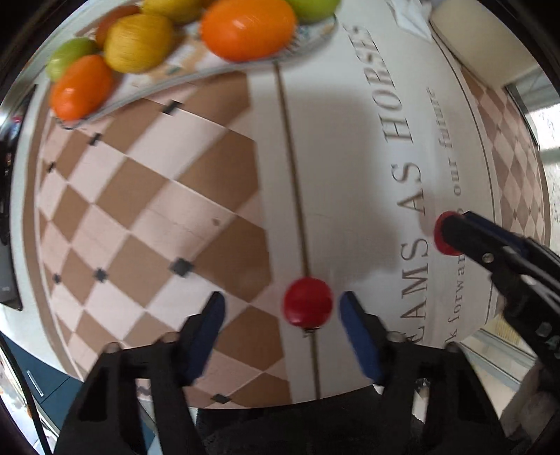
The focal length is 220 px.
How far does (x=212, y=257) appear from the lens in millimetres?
136

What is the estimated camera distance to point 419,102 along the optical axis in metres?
0.137

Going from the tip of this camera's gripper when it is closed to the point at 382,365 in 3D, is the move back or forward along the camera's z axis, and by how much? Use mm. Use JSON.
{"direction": "back", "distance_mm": 66}

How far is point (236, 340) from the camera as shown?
0.460 ft

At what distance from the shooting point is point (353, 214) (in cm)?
13.9

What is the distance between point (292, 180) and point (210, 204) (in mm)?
55

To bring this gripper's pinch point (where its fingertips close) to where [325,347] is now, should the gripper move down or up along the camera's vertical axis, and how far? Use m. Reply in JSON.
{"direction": "down", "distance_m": 0.048}

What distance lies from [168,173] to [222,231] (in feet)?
0.190

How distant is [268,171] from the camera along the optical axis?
0.440 ft

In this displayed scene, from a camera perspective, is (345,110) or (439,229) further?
(345,110)

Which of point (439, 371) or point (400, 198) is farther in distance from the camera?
point (400, 198)

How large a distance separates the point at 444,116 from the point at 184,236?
25.3cm

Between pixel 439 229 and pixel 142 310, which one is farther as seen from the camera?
pixel 142 310

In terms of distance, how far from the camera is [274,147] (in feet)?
0.437

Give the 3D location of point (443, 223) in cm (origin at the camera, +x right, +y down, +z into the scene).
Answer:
(9.9, -0.9, 10.4)

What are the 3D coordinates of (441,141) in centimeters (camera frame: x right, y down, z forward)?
(14.5, -8.7, 14.0)

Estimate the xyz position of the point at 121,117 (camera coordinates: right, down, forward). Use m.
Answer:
(-0.135, -0.101, 0.122)

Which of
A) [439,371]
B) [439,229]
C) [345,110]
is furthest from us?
[345,110]

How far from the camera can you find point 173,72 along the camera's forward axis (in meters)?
0.115

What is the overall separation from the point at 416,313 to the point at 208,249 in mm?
172

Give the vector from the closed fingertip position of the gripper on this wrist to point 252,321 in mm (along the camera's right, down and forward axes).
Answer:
(-20, 24, 9)

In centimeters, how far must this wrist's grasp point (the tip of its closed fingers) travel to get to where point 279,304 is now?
1.4

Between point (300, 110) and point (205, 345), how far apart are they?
153 millimetres

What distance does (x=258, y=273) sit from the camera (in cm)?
13.8

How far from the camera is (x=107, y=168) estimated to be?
0.410 ft

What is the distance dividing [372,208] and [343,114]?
72 mm

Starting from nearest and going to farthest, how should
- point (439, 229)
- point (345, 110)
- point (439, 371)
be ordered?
point (439, 371)
point (439, 229)
point (345, 110)
